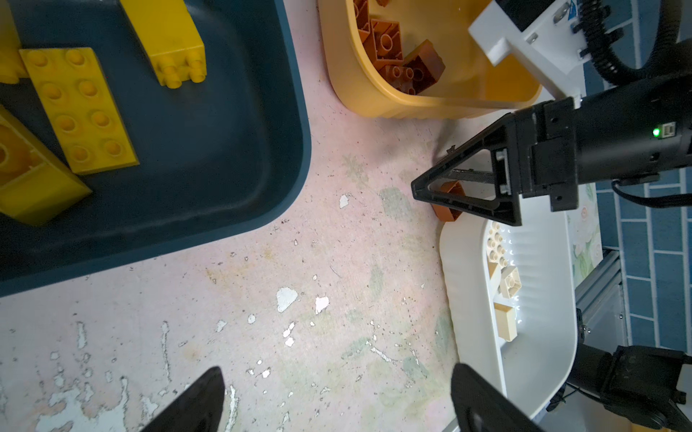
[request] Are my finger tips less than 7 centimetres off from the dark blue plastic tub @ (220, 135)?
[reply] no
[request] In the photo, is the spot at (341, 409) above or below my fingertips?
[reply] below
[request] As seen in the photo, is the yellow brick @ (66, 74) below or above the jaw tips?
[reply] above
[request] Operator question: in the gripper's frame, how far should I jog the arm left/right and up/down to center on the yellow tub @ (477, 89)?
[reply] right 17.8 centimetres, up 10.1 centimetres
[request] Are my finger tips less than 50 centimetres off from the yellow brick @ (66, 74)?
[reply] yes
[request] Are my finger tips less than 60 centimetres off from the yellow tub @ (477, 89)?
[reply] yes
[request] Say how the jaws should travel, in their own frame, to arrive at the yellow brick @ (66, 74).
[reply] left 15.3 centimetres, up 10.1 centimetres, forward 10.2 centimetres
